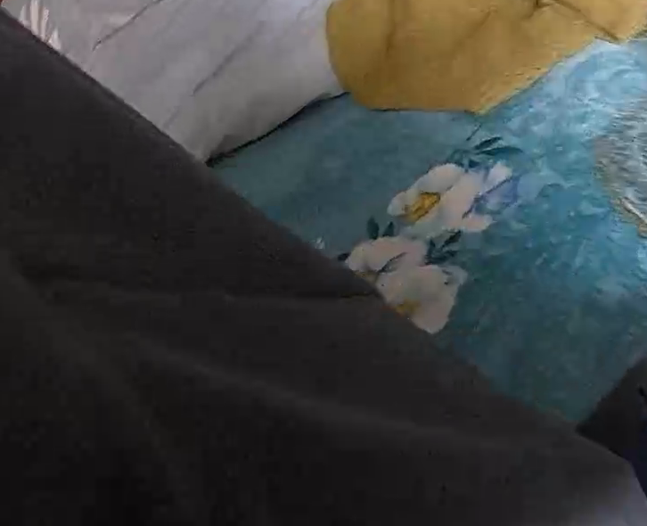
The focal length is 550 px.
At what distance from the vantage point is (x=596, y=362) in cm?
26.5

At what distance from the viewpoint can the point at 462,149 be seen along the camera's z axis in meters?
0.421

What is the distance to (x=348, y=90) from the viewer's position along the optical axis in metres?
0.546

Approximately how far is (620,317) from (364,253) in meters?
0.201

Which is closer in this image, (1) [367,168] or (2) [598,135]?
(2) [598,135]

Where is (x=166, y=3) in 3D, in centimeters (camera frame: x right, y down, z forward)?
(-27.0, -40.0, 78.1)

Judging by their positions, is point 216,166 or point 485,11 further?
point 216,166

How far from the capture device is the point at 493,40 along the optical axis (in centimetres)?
44.9

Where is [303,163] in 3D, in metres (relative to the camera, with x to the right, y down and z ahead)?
(-0.021, -0.097, 0.535)

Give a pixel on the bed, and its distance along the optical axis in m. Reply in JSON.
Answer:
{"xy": [631, 189], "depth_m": 0.311}

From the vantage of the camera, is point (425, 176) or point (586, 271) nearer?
point (586, 271)

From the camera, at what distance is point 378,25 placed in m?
0.516

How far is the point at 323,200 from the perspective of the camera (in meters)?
0.486

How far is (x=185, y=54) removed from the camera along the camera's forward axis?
0.698 m

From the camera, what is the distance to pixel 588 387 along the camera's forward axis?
0.853ft

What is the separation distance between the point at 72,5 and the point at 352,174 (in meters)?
0.787

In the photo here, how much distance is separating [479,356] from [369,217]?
164 mm

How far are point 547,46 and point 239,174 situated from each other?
0.343m
